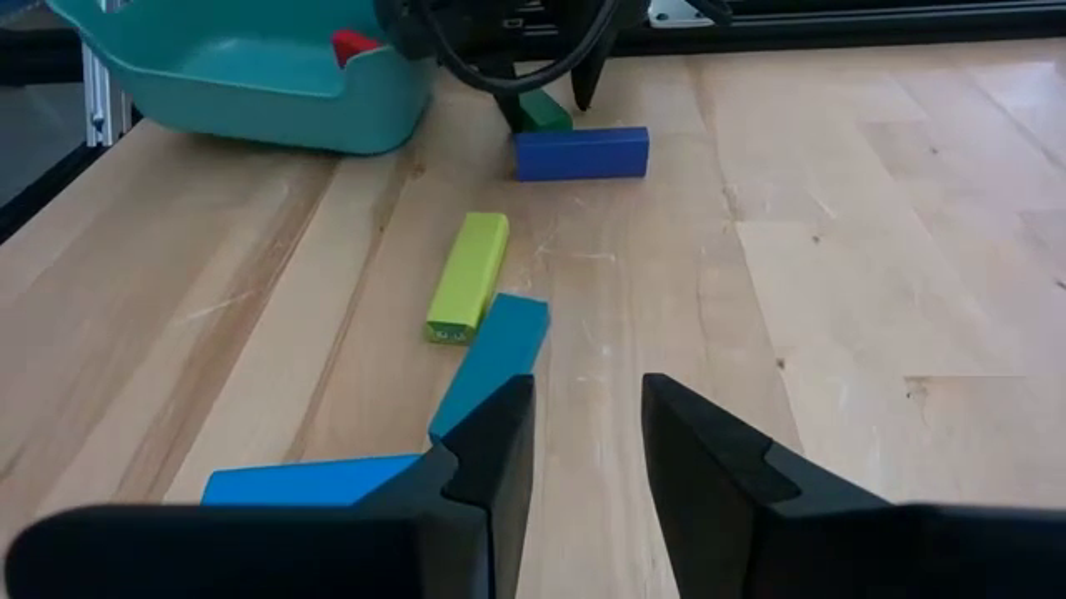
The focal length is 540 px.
From the image, the width of the yellow-green bar @ (463, 288) is estimated at 2.4 cm.
From the image, the width of the blue brick @ (587, 152) is estimated at 2.7 cm.
The physical length of the blue brick @ (587, 152) comes to roughly 7.5 cm.
